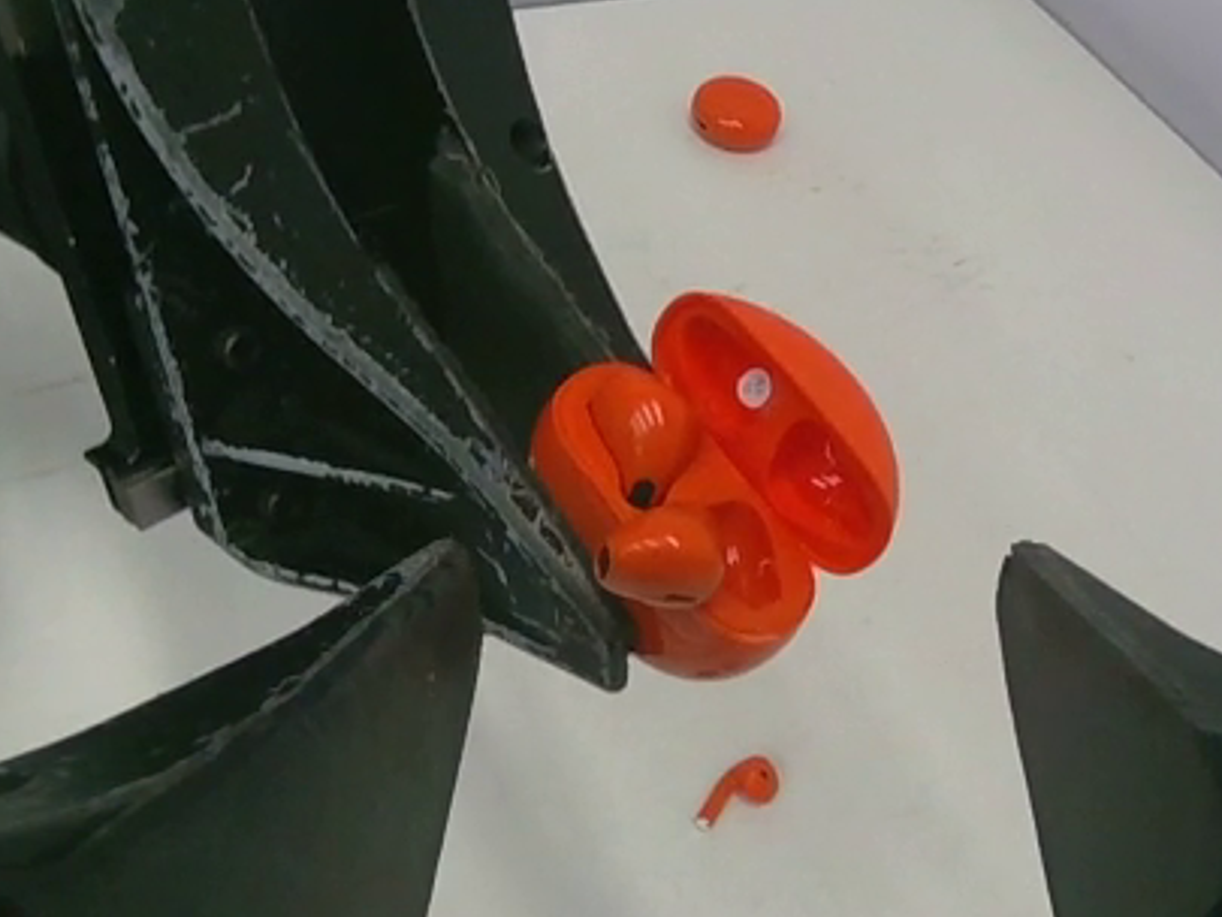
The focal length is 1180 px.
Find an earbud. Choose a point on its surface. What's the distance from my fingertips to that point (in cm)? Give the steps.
Where the fingertips would meet: pixel (741, 569), depth ≈ 14.9 cm
Earbud: pixel (644, 420), depth ≈ 16.2 cm
Forward = object depth - fingertip depth = 16.2 - 14.9 = 1.3 cm
Right of the fingertips ≈ -1.4 cm
Down from the fingertips ≈ -1.9 cm
Total distance = √(forward² + right² + down²) = √(1.3² + (-1.4)² + (-1.9)²) = 2.7 cm
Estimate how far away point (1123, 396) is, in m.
0.578
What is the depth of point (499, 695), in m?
0.411
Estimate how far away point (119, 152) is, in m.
0.164
